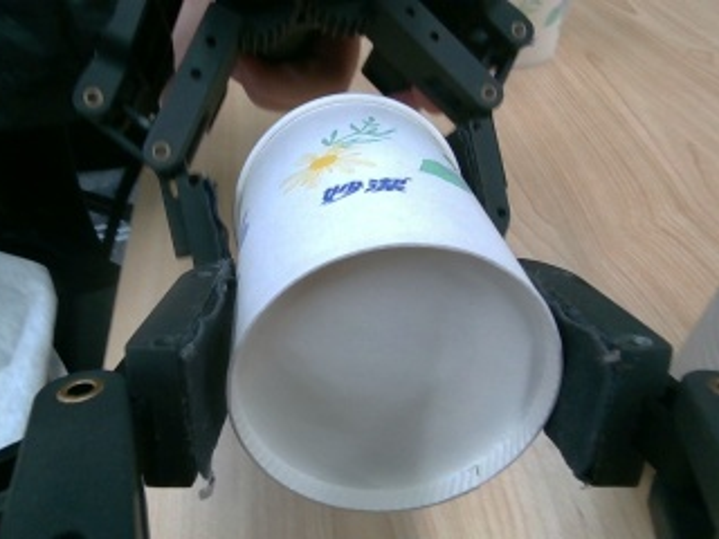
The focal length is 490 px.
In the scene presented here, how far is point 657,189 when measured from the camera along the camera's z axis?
27.1 centimetres

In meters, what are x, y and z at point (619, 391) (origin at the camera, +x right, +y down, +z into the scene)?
(0.037, 0.018, 0.072)

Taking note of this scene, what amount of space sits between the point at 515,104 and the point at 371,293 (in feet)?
1.014

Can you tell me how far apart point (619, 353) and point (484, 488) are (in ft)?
0.465

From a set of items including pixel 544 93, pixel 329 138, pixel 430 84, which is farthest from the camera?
pixel 544 93

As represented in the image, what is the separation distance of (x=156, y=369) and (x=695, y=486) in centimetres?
7.3

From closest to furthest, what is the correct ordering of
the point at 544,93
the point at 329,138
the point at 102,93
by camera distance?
the point at 329,138 → the point at 102,93 → the point at 544,93

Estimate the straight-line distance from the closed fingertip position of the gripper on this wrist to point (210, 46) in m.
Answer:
0.089

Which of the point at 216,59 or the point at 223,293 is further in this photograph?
the point at 216,59

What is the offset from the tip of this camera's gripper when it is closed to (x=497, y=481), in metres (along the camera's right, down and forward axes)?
(0.051, 0.074, 0.080)

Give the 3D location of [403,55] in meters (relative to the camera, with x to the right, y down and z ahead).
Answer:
(0.013, -0.065, 0.149)

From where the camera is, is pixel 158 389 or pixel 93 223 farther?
pixel 93 223

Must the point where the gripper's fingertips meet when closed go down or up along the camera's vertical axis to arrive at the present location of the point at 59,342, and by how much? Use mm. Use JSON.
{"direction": "down", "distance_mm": 42}

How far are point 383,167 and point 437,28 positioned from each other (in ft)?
0.269

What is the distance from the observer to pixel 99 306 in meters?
0.362

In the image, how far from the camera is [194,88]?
132mm

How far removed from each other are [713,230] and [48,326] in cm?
36.4

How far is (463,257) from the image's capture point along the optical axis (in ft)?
0.232

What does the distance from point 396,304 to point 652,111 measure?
12.33 inches

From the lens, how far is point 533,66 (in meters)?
0.364

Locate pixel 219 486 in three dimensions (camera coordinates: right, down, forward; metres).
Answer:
(-0.061, 0.094, 0.208)

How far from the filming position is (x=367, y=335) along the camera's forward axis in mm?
74

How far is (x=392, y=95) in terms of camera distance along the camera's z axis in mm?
179

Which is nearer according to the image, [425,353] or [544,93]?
[425,353]

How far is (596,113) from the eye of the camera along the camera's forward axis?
31.9 centimetres

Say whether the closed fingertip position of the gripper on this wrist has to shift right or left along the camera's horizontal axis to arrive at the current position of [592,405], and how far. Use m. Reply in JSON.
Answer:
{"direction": "right", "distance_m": 0.032}

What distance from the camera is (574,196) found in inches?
10.93
